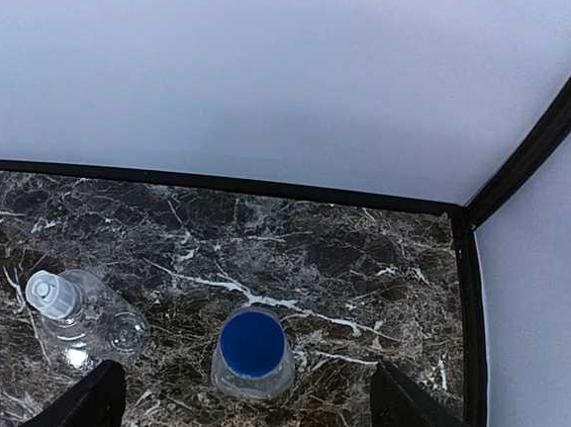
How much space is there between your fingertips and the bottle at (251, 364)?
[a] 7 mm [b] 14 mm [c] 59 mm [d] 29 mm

[c] 59 mm

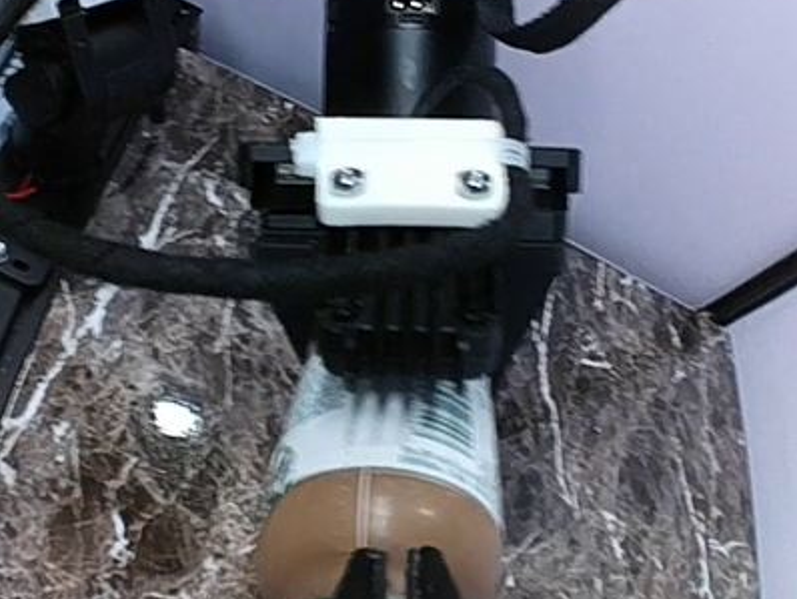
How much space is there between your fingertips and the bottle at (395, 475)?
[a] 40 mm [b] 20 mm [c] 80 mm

[b] 20 mm

